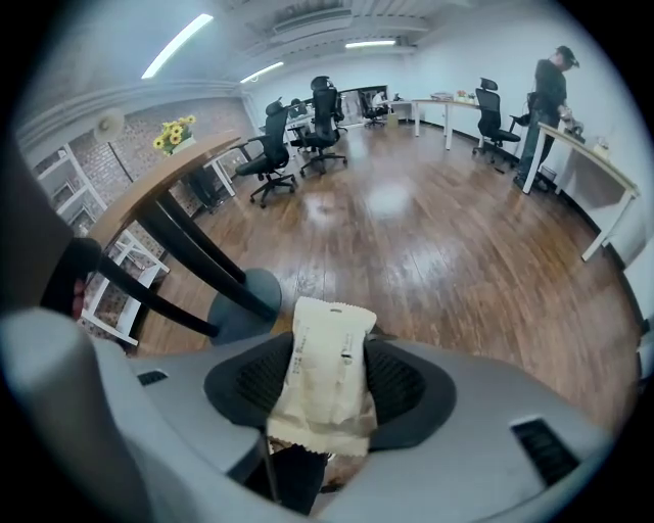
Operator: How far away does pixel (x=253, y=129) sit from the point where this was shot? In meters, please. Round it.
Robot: Maybe 4.16 meters.
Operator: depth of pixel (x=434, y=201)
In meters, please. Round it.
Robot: 1.00 meters from the camera.
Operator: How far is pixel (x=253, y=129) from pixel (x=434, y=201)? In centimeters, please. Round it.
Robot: Close to 623 centimeters.
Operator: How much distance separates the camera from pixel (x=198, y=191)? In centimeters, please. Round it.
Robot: About 207 centimeters.
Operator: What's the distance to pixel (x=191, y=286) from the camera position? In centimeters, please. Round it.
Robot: Roughly 112 centimeters from the viewpoint.
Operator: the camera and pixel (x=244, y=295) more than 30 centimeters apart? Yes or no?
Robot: Yes.
